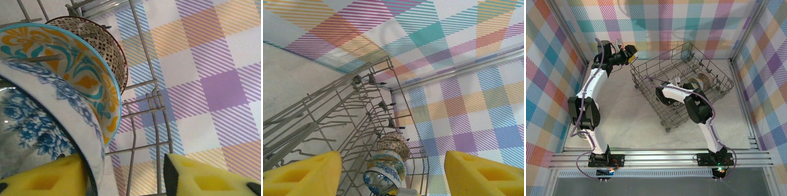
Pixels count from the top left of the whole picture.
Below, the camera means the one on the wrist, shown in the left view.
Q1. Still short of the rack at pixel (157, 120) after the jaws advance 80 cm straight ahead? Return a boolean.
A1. false

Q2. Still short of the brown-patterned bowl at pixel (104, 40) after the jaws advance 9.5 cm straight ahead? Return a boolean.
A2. true

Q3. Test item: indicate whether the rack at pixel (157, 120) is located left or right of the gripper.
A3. right

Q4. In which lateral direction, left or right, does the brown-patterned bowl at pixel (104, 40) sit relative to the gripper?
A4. left

